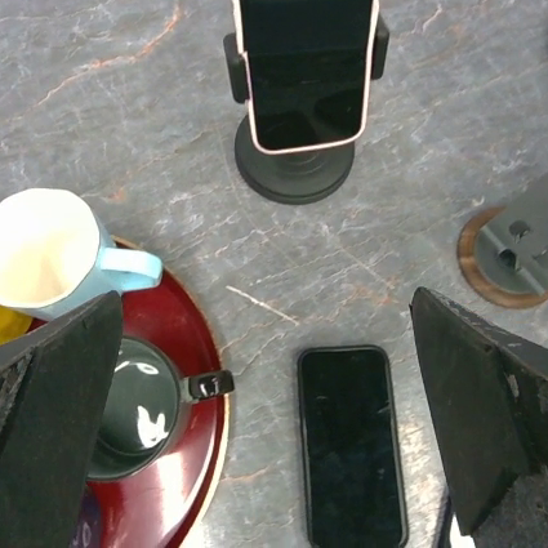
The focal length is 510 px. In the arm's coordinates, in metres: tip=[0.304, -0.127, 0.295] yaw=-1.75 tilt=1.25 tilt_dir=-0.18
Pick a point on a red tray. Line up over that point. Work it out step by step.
Red tray: at (191, 355)
Going straight down, the gripper lands at: (265, 389)
Gap right in the picture ≈ -0.061 m
Gap up in the picture ≈ 0.026 m
Picture right, in the arm's axes = (cos(yaw), sin(yaw)) = (cos(-1.75), sin(-1.75)) = (-0.178, -0.984)
Picture up, in the arm's axes = (-sin(yaw), cos(yaw)) = (0.984, -0.178)
Move = gap right × picture right + gap up × picture up = -0.061 × (-0.178, -0.984) + 0.026 × (0.984, -0.178) = (0.036, 0.055) m
New position = tip + move = (0.304, -0.127) + (0.036, 0.055) = (0.340, -0.072) m
Length of the move = √(0.036² + 0.055²) = 0.066 m
Lined up before the move (within 0.02 m)? 0.066 ≥ 0.02, so no
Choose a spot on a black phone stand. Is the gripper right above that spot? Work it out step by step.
Black phone stand: at (294, 172)
Going straight down, the gripper lands at: (265, 389)
Gap right in the picture ≈ 0.025 m
Gap up in the picture ≈ 0.185 m
Picture right, in the arm's axes = (cos(yaw), sin(yaw)) = (cos(-1.75), sin(-1.75)) = (-0.178, -0.984)
Picture up, in the arm's axes = (-sin(yaw), cos(yaw)) = (0.984, -0.178)
Move = gap right × picture right + gap up × picture up = 0.025 × (-0.178, -0.984) + 0.185 × (0.984, -0.178) = (0.178, -0.058) m
New position = tip + move = (0.304, -0.127) + (0.178, -0.058) = (0.482, -0.185) m
Length of the move = √(0.178² + (-0.058)²) = 0.187 m
Lined up (within 0.02 m)? 0.187 ≥ 0.02, so no
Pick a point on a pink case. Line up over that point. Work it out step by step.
Pink case: at (304, 39)
Going straight down, the gripper lands at: (265, 389)
Gap right in the picture ≈ 0.021 m
Gap up in the picture ≈ 0.166 m
Picture right, in the arm's axes = (cos(yaw), sin(yaw)) = (cos(-1.75), sin(-1.75)) = (-0.178, -0.984)
Picture up, in the arm's axes = (-sin(yaw), cos(yaw)) = (0.984, -0.178)
Move = gap right × picture right + gap up × picture up = 0.021 × (-0.178, -0.984) + 0.166 × (0.984, -0.178) = (0.160, -0.050) m
New position = tip + move = (0.304, -0.127) + (0.160, -0.050) = (0.464, -0.177) m
Length of the move = √(0.160² + (-0.050)²) = 0.168 m
Lined up before the move (within 0.02 m)? 0.168 ≥ 0.02, so no
